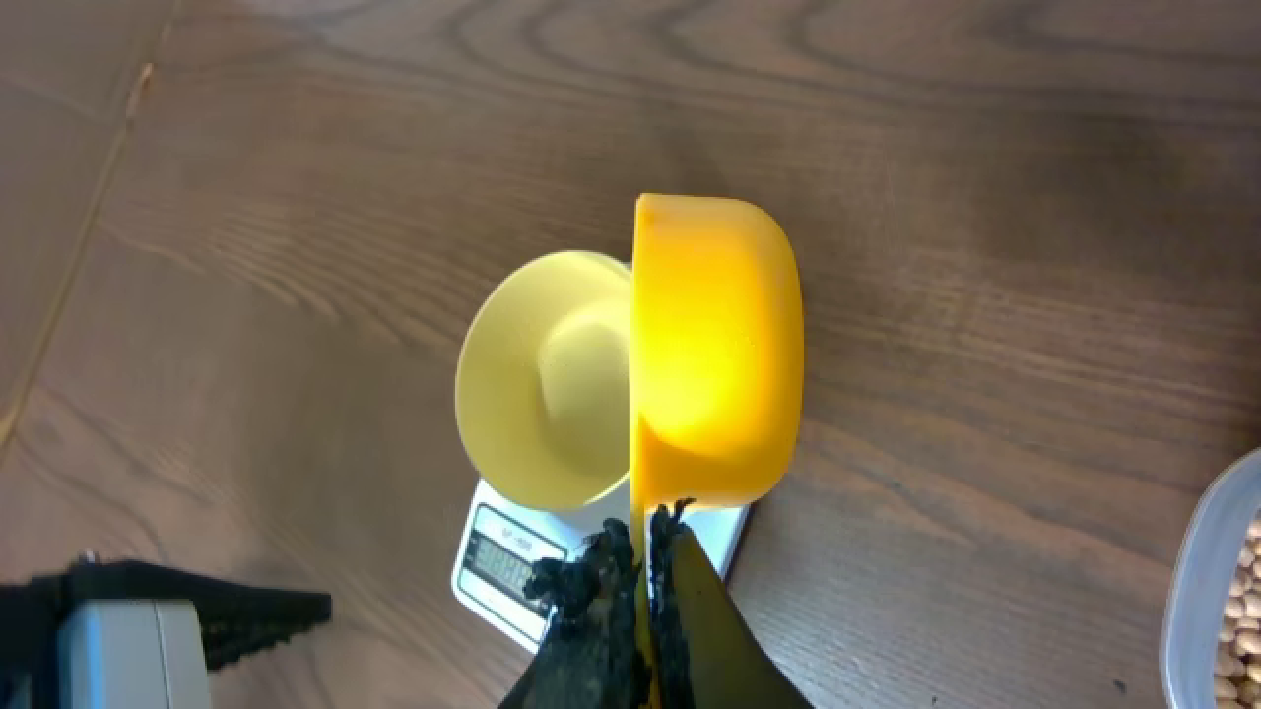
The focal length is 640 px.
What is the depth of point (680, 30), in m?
0.400
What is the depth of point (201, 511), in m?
0.540
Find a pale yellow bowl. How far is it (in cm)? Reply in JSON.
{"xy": [540, 373], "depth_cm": 34.4}
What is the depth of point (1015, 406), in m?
0.273
